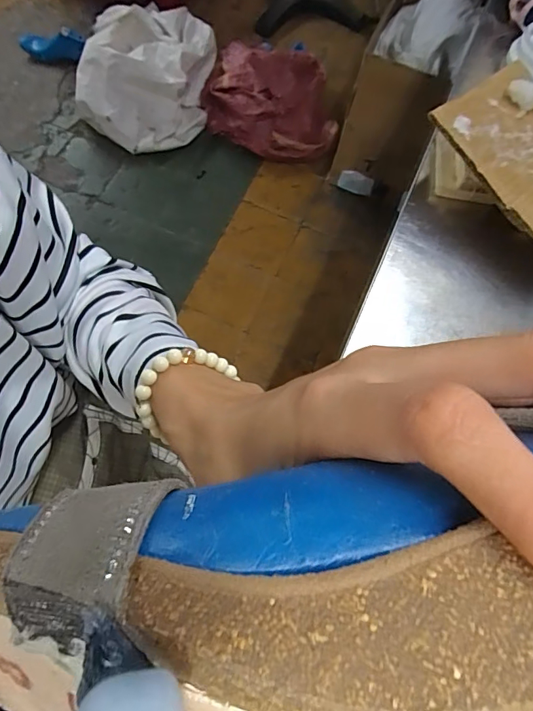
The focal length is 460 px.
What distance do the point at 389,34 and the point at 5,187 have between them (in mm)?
1373

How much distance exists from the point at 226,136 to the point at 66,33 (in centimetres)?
64.6

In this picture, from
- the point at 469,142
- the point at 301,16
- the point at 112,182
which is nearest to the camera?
the point at 469,142

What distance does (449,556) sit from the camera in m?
0.09

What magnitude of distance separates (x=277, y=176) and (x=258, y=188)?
0.09 m

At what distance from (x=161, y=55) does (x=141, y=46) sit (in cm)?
7.9

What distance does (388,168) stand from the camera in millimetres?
1365

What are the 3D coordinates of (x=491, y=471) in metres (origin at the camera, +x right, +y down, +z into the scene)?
(0.040, 0.021, 0.086)

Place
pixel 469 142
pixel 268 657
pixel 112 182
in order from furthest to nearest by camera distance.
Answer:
pixel 112 182 → pixel 469 142 → pixel 268 657

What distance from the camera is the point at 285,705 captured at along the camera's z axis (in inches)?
2.88

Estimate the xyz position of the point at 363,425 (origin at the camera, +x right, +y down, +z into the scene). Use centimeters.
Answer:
(2.3, 1.7, 11.3)

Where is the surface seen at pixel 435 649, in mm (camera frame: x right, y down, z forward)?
(28, 49, 80)

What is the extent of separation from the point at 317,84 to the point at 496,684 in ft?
5.75

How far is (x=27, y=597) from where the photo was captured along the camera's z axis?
8.4cm

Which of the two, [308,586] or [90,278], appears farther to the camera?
[90,278]

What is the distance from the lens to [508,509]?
0.09m

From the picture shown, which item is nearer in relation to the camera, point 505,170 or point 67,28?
point 505,170

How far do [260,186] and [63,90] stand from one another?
75.8 centimetres

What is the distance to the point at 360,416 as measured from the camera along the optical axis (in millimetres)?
114

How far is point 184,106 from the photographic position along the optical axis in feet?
5.04

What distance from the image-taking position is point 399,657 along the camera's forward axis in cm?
7.8

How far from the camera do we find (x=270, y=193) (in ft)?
4.93

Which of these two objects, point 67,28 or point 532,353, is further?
point 67,28
